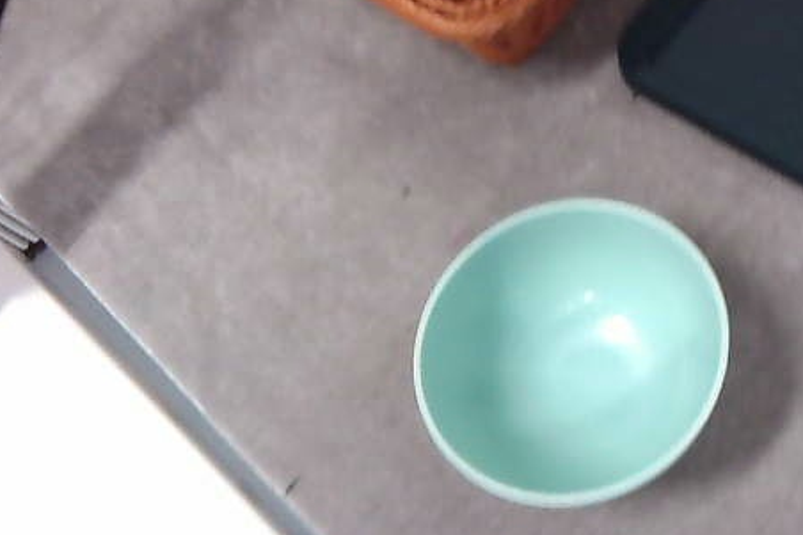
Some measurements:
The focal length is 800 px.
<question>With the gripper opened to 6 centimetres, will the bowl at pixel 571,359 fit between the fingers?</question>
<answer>No.</answer>
